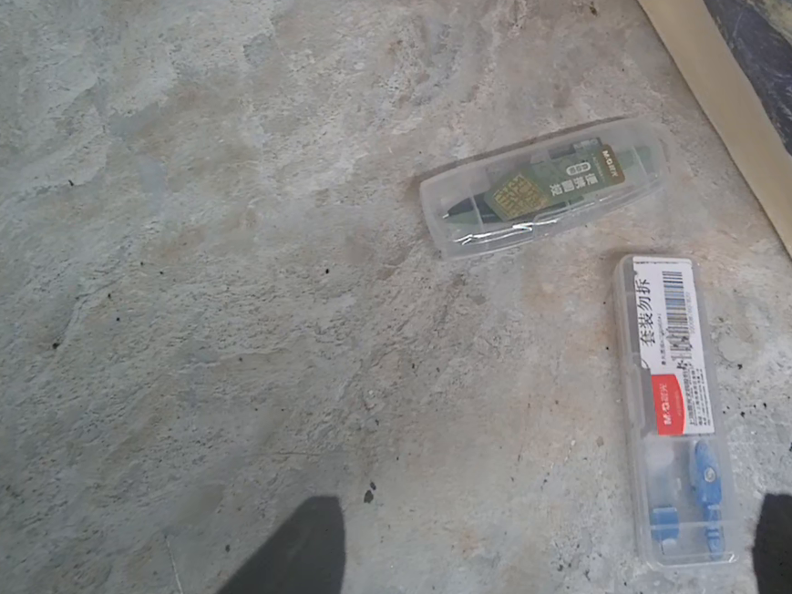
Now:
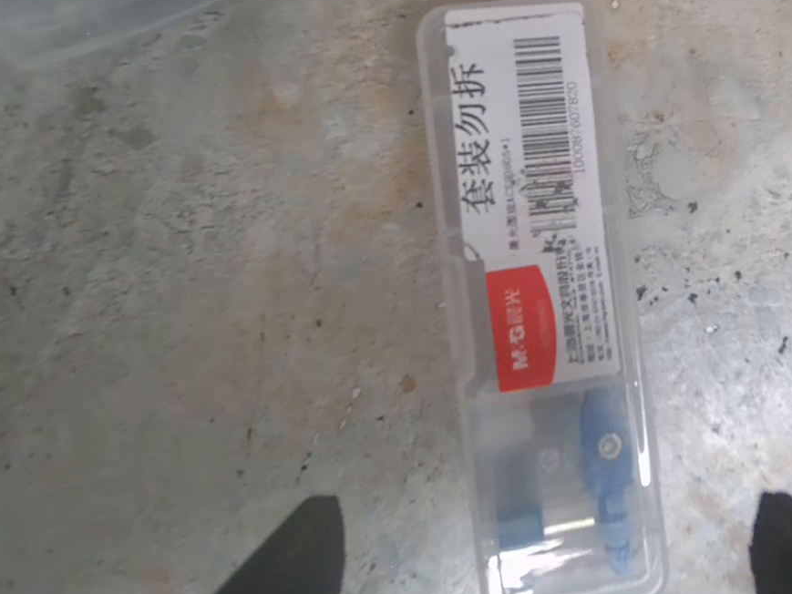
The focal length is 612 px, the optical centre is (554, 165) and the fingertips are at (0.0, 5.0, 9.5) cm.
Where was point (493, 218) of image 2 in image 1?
[654, 349]
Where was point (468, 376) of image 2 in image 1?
[641, 426]
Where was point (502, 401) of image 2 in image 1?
[658, 440]
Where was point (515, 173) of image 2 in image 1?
[664, 329]
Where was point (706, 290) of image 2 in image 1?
[749, 411]
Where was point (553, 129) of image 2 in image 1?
[680, 312]
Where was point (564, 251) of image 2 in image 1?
[686, 369]
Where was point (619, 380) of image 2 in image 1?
[713, 438]
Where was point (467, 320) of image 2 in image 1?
[640, 397]
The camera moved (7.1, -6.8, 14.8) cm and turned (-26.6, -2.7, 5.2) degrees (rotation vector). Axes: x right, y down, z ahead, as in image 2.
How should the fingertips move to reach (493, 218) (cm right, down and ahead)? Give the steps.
Match in image 1: (654, 349)
Lens distortion: small
Corrected for the turn = (654, 349) rotated by (26.6, 2.7, -5.2) degrees = (685, 48)
Disparity in x = 685 − 493 = 192 px
Pixels from centre = 685 − 554 = 131 px
Depth = (focal length × move right − pixels from centre × move ahead) ÷ disparity = (612 × 7.1 − 131 × 14.8) ÷ 192 = (4345.2 − 1938.8) ÷ 192 = 2406.4 ÷ 192 = 12.5 cm
Right of the camera = (x − centre x) × depth ÷ focal length = (493 − 554) × 12.5 ÷ 612 = -1.2 cm
Down from the camera = (y − centre y) × depth ÷ focal length = (218 − 165) × 12.5 ÷ 612 = 1.1 cm
Offset = (right, down, depth) − fingertips = (-1.2, 1.1, 12.5) − (0.0, 5.0, 9.5) = (-1.2, -3.9, 3.0) cm
Between the fingers? no
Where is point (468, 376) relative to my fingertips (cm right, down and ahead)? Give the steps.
Match in image 1: (641, 426)
Lens distortion: small
Corrected for the turn = (641, 426) rotated by (26.6, 2.7, -5.2) degrees = (673, 119)
Disparity in y = 119 − 376 = -257 px
Pixels from centre = 119 − 165 = -46 px
Depth = (focal length × move down − pixels from centre × move ahead) ÷ disparity = (612 × (-6.8) − (-46) × 14.8) ÷ (-257) = (-4161.6 − (-680.8)) ÷ (-257) = -3480.8 ÷ (-257) = 13.5 cm
Right of the camera ≈ -1.9 cm
Down from the camera ≈ 4.4 cm
Offset = (right, down, depth) − fingertips = (-1.9, 4.4, 13.5) − (0.0, 5.0, 9.5) = (-1.9, -0.6, 4.0) cm
Between the fingers? no
